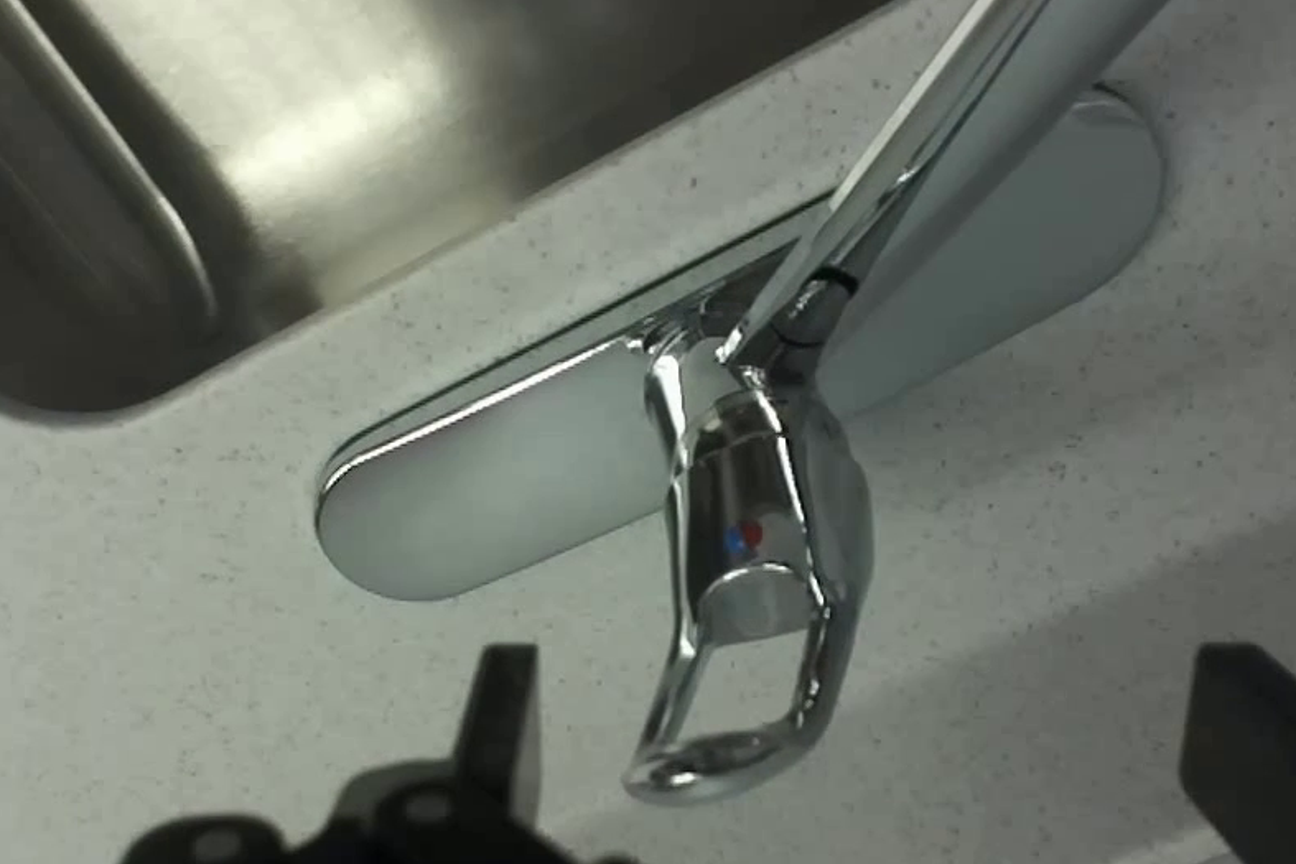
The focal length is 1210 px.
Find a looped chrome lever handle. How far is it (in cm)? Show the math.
Location: (768, 507)
Edge pixels: (673, 564), (869, 574)
Apparent span = √((869 - 673)² + (574 - 564)²) = 196 px
Actual span ≈ 4.2 cm
Distance = focal length · actual span / apparent span = 1210 · 4.2 / 196 = 25.9 cm
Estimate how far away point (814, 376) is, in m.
0.294
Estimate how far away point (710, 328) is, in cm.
31.7
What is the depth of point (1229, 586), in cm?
37.8
